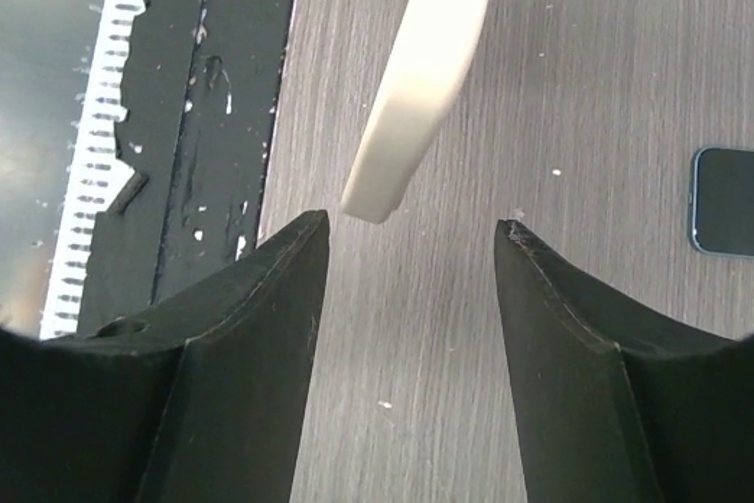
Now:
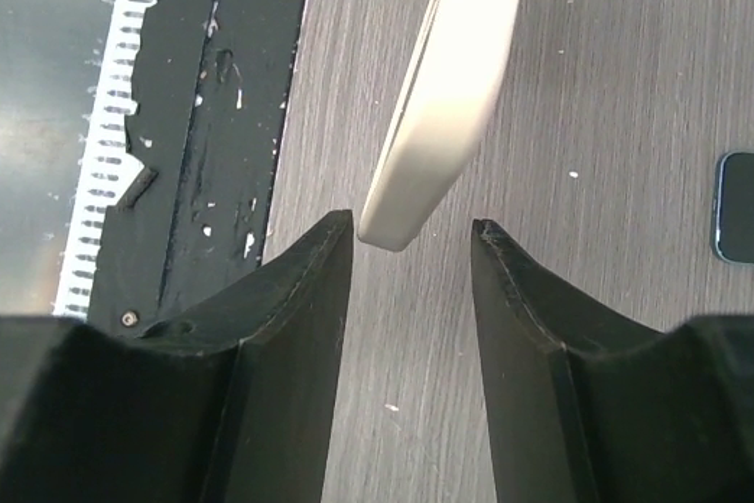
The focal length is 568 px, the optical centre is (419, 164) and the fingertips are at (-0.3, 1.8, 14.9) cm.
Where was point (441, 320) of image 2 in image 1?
[432, 316]
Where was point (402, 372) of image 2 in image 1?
[394, 369]
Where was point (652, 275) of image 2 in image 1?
[633, 267]
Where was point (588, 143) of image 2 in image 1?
[569, 142]
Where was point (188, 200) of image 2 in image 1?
[179, 204]
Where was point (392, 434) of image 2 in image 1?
[385, 431]
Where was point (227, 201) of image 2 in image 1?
[218, 205]
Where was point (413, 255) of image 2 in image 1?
[403, 254]
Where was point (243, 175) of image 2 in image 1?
[234, 179]
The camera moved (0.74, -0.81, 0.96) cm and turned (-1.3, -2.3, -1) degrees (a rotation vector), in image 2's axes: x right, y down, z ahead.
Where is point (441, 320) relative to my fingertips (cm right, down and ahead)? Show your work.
Match in image 1: (432, 316)
Lens distortion: small
Corrected for the turn = (432, 316) rotated by (1.3, 2.3, 1) degrees = (452, 303)
Disparity in y = 303 - 320 = -17 px
Pixels from centre = 303 - 164 = 139 px
Depth = (focal length * move down - pixels from centre * move ahead) / disparity = (568 * (-0.81) - 139 * 0.96) / (-17) = (-460.08 - 133.44) / (-17) = -593.52 / (-17) = 34.9 cm
Right of the camera = (x - centre x) * depth / focal length = (441 - 419) * 34.9 / 568 = 1.4 cm
Down from the camera = (y - centre y) * depth / focal length = (320 - 164) * 34.9 / 568 = 9.6 cm
From the fingertips = (right, down, depth) - fingertips = (1.4, 9.6, 34.9) - (-0.3, 1.8, 14.9) = (1.7, 7.8, 20.0) cm
If I closed now, would that point be between the fingertips? no
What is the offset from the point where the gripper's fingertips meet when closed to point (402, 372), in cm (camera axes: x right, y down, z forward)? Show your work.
Match in image 1: (394, 369)
Lens distortion: small
Corrected for the turn = (394, 369) rotated by (1.3, 2.3, 1) degrees = (413, 354)
Disparity in y = 354 - 372 = -18 px
Pixels from centre = 354 - 164 = 190 px
Depth = (focal length * move down - pixels from centre * move ahead) / disparity = (568 * (-0.81) - 190 * 0.96) / (-18) = (-460.08 - 182.4) / (-18) = -642.48 / (-18) = 35.7 cm
Right of the camera = (x - centre x) * depth / focal length = (402 - 419) * 35.7 / 568 = -1.1 cm
Down from the camera = (y - centre y) * depth / focal length = (372 - 164) * 35.7 / 568 = 13.1 cm
From the fingertips = (right, down, depth) - fingertips = (-1.1, 13.1, 35.7) - (-0.3, 1.8, 14.9) = (-0.8, 11.3, 20.8) cm
If I closed now, would that point be between the fingertips? no
